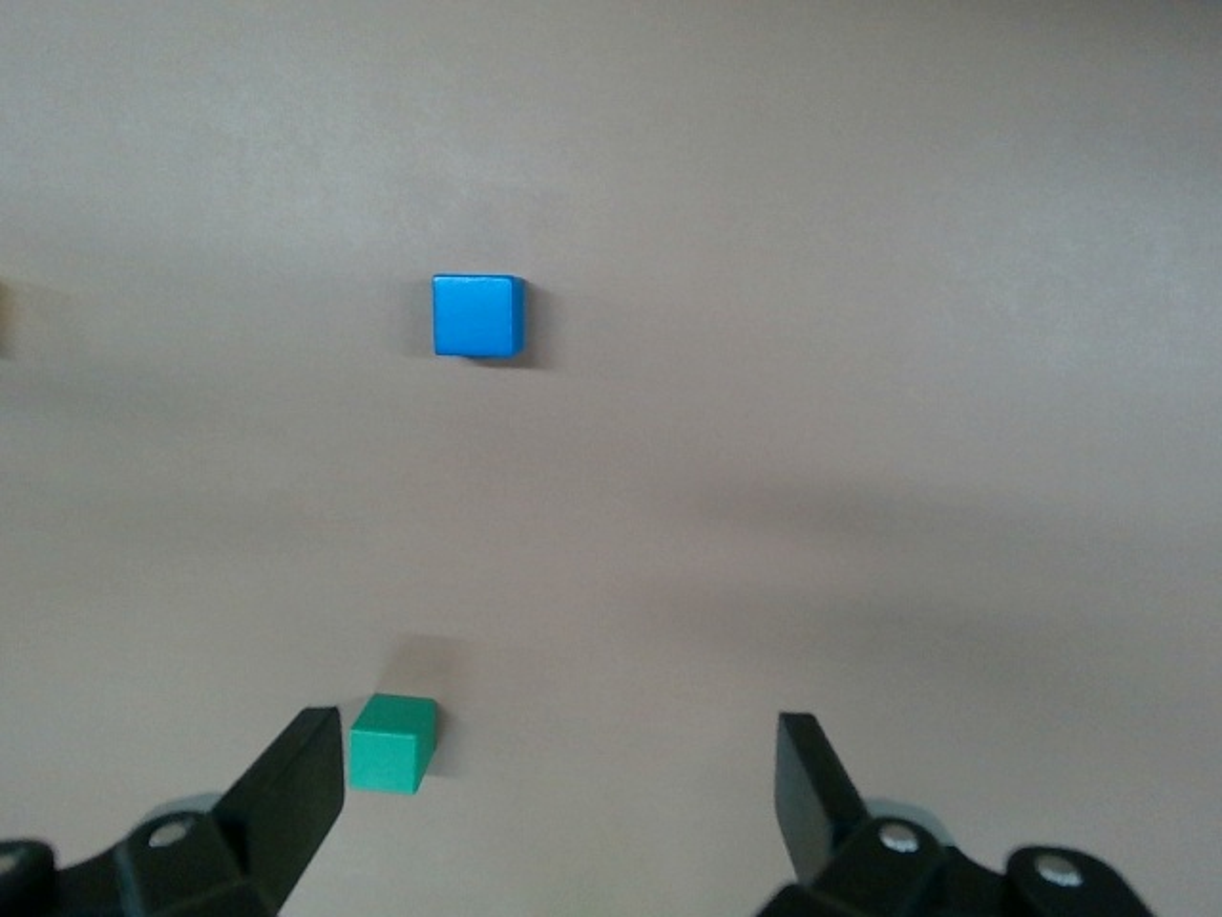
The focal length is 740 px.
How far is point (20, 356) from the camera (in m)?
0.517
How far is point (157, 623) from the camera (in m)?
0.557
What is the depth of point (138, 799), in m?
0.590
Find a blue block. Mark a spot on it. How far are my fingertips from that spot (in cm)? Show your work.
Where the fingertips would meet: pixel (567, 730), depth ≈ 16.4 cm
Blue block: pixel (478, 306), depth ≈ 46.2 cm
Forward = object depth − fingertip depth = 46.2 − 16.4 = 29.8 cm
Right of the fingertips ≈ -7.5 cm
Down from the fingertips ≈ -15.7 cm
Distance = √(forward² + right² + down²) = √(29.8² + (-7.5)² + (-15.7)²) = 34.5 cm
